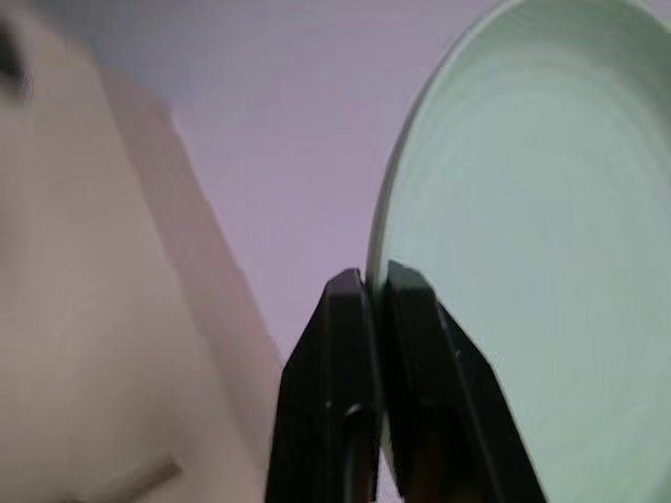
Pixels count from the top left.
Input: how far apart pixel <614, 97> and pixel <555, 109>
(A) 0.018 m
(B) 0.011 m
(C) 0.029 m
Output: C
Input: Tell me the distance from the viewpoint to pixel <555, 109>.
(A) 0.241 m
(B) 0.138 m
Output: B
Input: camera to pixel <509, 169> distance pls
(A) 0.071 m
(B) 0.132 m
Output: B
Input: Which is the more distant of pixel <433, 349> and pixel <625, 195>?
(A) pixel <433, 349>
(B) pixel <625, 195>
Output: B
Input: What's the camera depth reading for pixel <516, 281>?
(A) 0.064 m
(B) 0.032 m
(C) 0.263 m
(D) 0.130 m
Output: D
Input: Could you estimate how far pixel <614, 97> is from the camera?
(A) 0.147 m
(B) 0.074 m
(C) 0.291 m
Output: A
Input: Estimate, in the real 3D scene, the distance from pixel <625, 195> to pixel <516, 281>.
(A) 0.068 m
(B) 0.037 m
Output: A
